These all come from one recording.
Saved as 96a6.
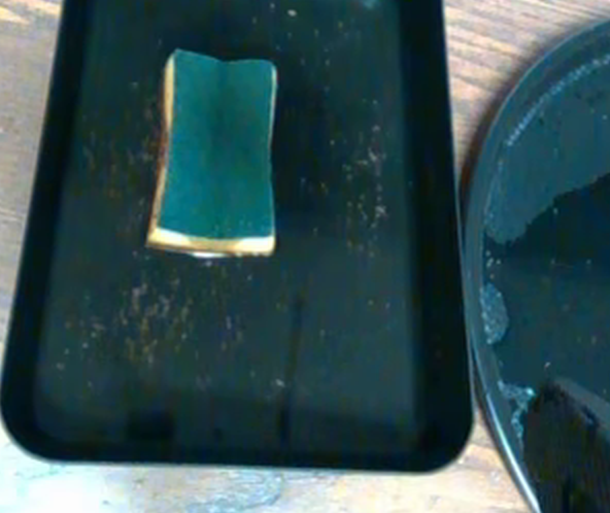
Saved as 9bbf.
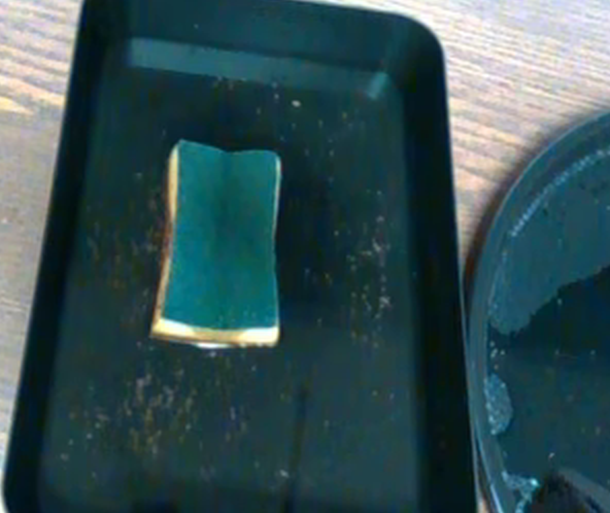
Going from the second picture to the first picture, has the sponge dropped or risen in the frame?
risen

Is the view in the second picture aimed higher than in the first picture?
yes

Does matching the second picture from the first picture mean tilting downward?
no

